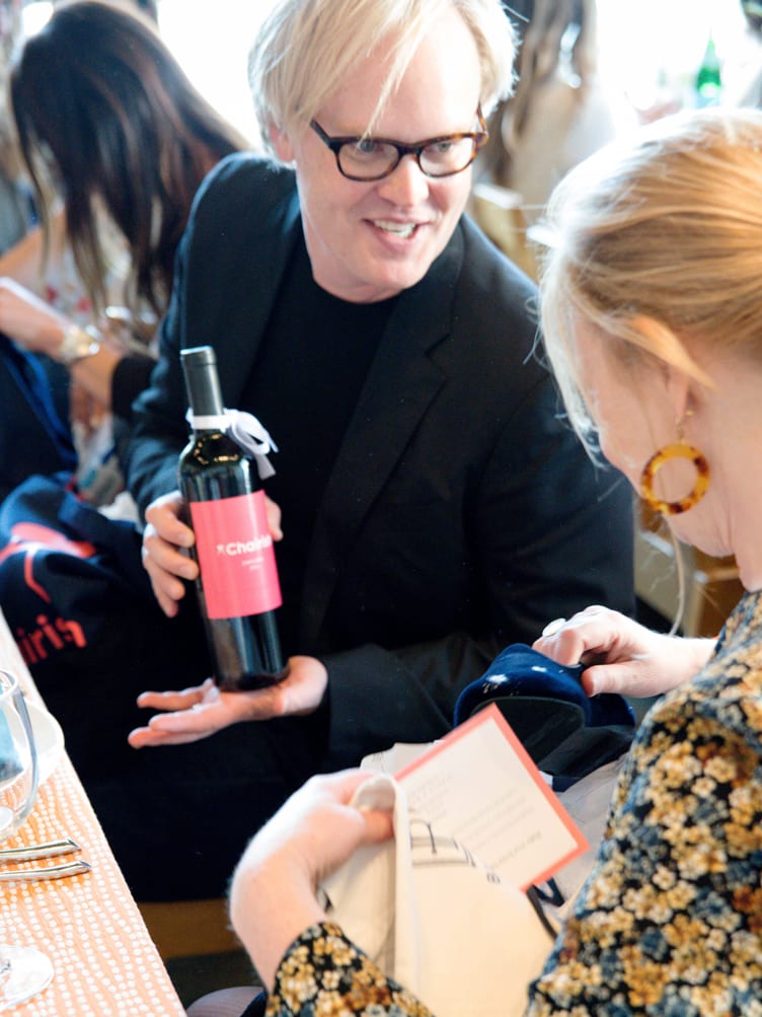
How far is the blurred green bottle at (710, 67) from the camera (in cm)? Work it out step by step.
Edges: (709, 37), (709, 106)
Real size ≈ 18.1 cm
Size in pixels = 106 - 37 = 69 px
Focal length ≈ 1150 px
Distance from the camera = focal length · real size / size in pixels = 1150 · 18.1 / 69 = 301.7 cm
